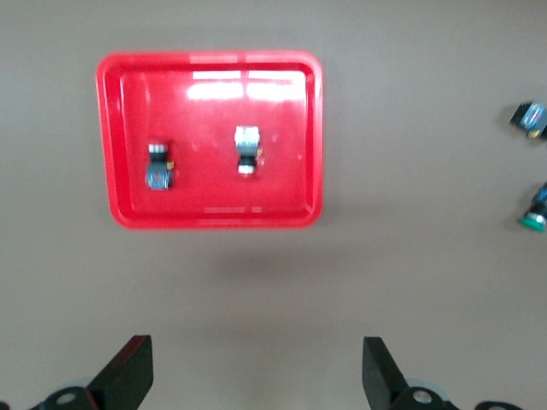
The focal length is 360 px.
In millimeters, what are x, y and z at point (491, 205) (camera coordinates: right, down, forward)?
(361, 0, 580)

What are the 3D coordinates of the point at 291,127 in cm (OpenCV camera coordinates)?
(2.9, -12.1, 56.2)

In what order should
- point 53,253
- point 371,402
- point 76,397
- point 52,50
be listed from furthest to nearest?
point 53,253 > point 52,50 > point 371,402 > point 76,397

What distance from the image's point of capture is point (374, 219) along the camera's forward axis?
588mm

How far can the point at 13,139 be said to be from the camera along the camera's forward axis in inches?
22.58

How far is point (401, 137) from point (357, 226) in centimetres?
15.8

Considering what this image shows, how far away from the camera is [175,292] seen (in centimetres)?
61.8

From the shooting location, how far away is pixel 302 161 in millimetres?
572

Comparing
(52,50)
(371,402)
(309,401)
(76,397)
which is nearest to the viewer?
(76,397)

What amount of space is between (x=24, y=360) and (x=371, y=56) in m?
0.79

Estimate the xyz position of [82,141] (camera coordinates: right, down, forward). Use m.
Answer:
(-0.303, -0.101, 0.572)

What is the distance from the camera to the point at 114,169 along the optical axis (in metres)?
0.55

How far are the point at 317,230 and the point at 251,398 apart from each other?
1.127 feet

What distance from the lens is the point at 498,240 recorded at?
1.941 feet

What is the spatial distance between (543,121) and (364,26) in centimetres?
30.4

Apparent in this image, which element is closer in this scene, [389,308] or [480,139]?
[480,139]

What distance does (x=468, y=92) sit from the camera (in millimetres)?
547

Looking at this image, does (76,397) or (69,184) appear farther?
(69,184)

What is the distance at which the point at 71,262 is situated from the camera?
24.07 inches

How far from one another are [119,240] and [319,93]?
402 millimetres

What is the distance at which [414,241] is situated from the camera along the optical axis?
1.950 ft

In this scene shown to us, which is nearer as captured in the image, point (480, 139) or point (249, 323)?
point (480, 139)

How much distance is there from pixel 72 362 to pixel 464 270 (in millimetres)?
717
